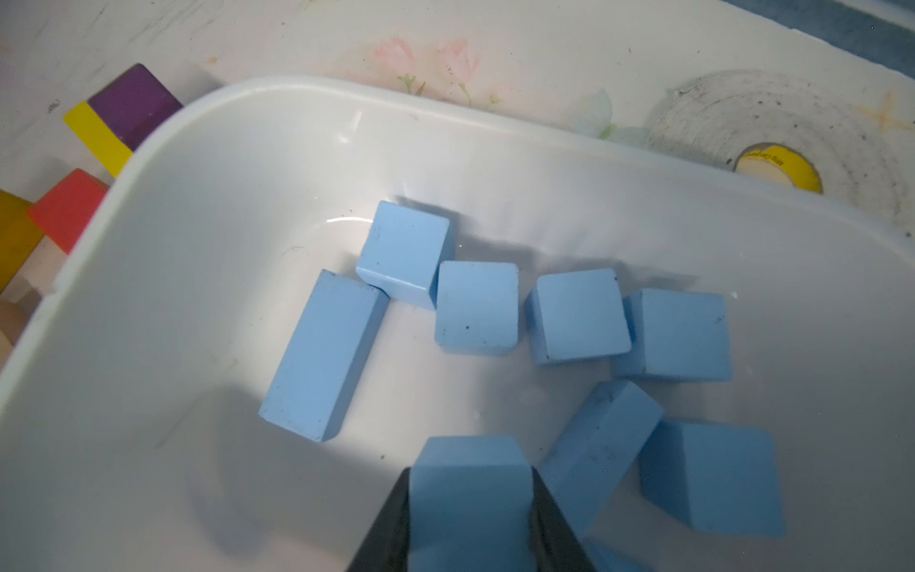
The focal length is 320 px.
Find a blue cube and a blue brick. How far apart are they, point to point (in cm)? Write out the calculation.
Blue cube: pixel (706, 465), depth ≈ 10.6 cm
Blue brick: pixel (310, 394), depth ≈ 12.5 cm
Difference in the image plane ≈ 14.1 cm
Depth difference = 12.5 - 10.6 = 1.9 cm
Total distance = √(difference in the image plane² + depth difference²) = √(14.1² + 1.9²) = 14.2 cm
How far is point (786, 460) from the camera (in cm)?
11.9
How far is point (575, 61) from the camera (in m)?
0.189
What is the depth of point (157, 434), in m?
0.112
